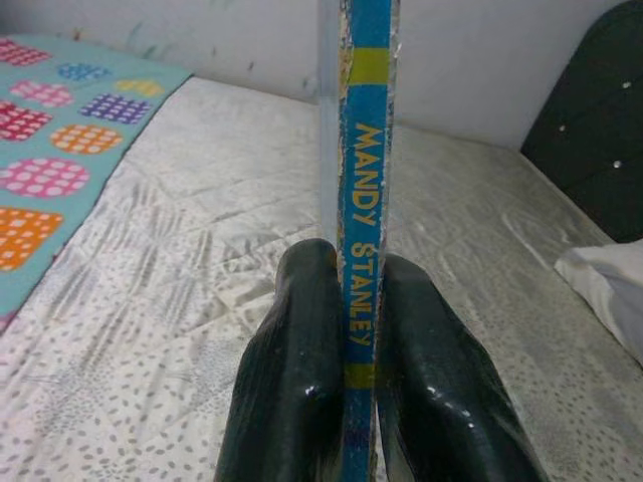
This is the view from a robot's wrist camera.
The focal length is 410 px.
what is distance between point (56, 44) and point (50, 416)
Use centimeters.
~112.5 cm.
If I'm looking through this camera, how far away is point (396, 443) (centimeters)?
~6.6 cm.
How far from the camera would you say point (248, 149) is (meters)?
~0.980 m.
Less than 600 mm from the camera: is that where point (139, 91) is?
No.
